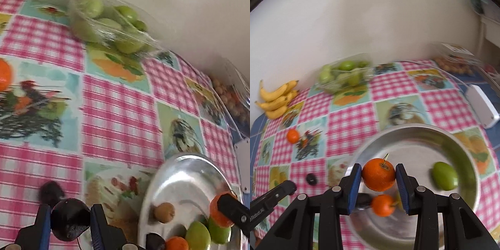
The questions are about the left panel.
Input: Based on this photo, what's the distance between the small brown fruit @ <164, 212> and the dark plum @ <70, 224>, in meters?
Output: Roughly 0.146 m
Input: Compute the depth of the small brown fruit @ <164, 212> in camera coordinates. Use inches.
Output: Roughly 8.7 in
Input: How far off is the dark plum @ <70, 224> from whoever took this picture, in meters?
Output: Roughly 0.106 m
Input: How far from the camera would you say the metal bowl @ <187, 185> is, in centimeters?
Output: Roughly 28.8 cm
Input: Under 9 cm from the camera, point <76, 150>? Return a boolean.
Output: False
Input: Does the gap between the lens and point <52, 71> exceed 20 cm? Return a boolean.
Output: True
